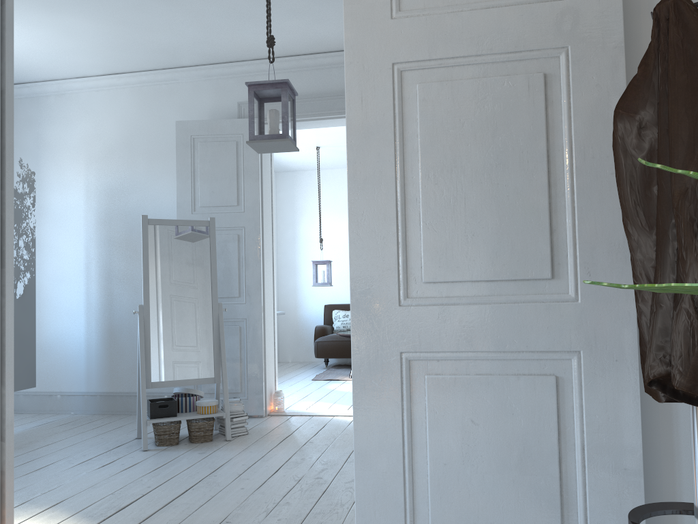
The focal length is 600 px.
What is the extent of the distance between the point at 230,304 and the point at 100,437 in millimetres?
1305

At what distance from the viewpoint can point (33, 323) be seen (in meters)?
4.76

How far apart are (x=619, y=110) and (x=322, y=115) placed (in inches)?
149

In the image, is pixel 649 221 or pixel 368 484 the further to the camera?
pixel 368 484

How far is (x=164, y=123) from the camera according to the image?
198 inches

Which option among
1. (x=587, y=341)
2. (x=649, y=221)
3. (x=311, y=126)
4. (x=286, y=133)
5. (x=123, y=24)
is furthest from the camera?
(x=311, y=126)

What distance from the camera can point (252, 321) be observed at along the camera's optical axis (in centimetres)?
471

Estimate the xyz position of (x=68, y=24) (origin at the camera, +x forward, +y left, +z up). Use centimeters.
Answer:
(411, 191, 169)

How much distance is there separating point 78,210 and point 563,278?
15.4 ft

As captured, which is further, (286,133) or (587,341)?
(286,133)

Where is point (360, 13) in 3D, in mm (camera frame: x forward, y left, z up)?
(1529, -28, 655)

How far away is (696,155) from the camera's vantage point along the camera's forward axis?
101 centimetres

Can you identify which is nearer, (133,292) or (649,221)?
(649,221)

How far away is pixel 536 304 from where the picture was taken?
142cm

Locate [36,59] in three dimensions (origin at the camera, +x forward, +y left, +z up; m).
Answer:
(4.68, 2.42, 1.65)

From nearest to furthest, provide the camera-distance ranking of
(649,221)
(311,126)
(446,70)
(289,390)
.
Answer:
(649,221) < (446,70) < (311,126) < (289,390)

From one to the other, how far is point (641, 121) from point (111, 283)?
471 centimetres

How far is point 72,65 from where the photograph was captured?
15.8ft

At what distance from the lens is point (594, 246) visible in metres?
1.40

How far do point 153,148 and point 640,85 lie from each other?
14.9ft

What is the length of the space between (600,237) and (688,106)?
419mm

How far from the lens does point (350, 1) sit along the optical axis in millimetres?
1537

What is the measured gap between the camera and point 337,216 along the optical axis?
28.9 feet
